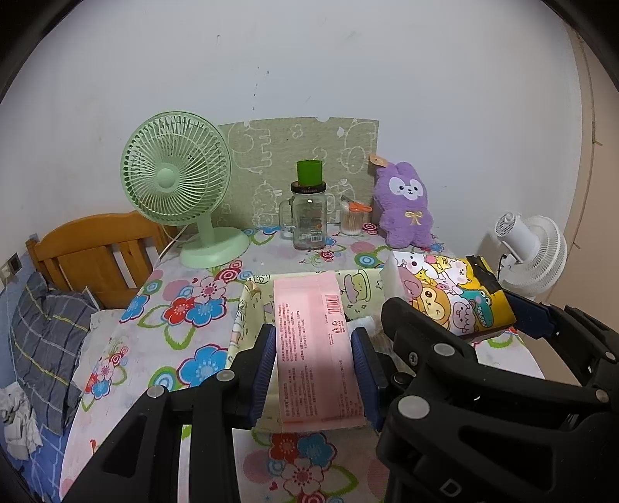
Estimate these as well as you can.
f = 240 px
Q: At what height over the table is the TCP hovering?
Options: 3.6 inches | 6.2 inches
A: 6.2 inches
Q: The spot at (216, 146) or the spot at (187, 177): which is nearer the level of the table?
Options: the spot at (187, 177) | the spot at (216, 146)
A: the spot at (187, 177)
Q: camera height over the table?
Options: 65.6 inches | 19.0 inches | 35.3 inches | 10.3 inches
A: 10.3 inches
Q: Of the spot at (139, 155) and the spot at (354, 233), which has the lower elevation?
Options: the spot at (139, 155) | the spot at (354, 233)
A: the spot at (354, 233)
